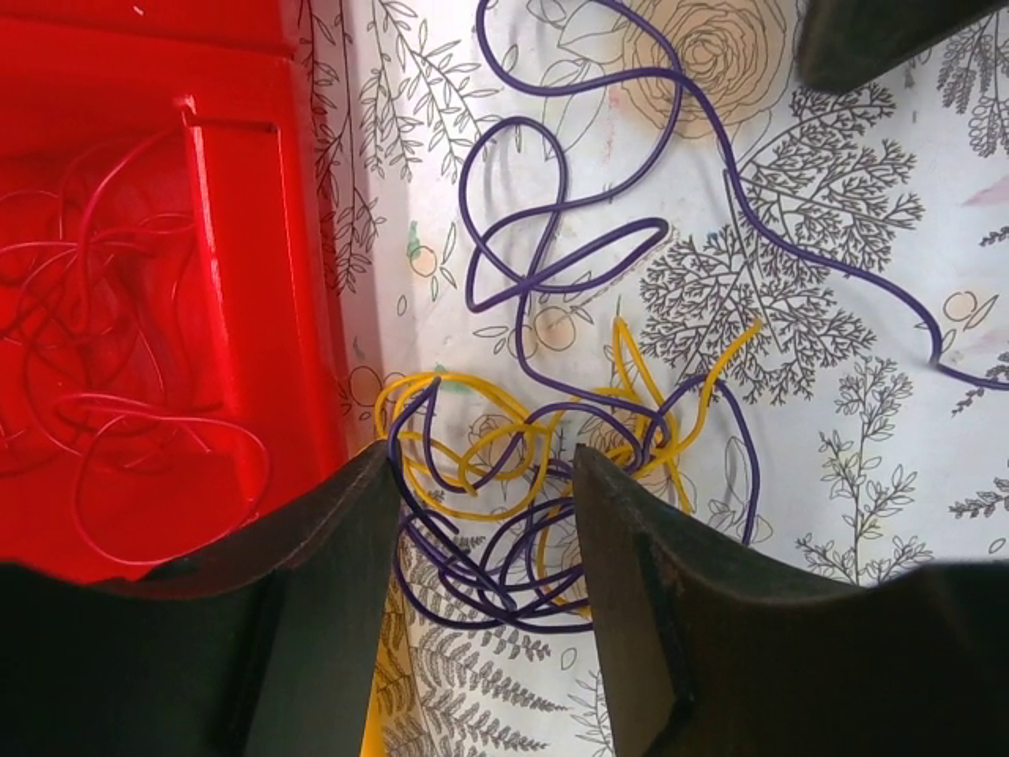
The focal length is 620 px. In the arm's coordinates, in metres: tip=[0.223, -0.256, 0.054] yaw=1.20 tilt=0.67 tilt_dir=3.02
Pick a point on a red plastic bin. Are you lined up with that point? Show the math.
Red plastic bin: at (183, 306)
Where the gripper would land if lowered straight down: (510, 418)
Offset right in the picture ~ -0.103 m
Offset up in the picture ~ 0.031 m
Picture right, in the arm's axes = (cos(yaw), sin(yaw)) = (cos(1.20), sin(1.20)) = (0.362, 0.932)
Picture up, in the arm's axes = (-sin(yaw), cos(yaw)) = (-0.932, 0.362)
Move = offset right * picture right + offset up * picture up = -0.103 * (0.362, 0.932) + 0.031 * (-0.932, 0.362) = (-0.066, -0.085) m
New position = tip + move = (0.223, -0.256) + (-0.066, -0.085) = (0.157, -0.341) m
Distance to move = sqrt((-0.066)**2 + (-0.085)**2) = 0.108 m
Lined up (within 0.02 m)? 0.108 >= 0.02, so no
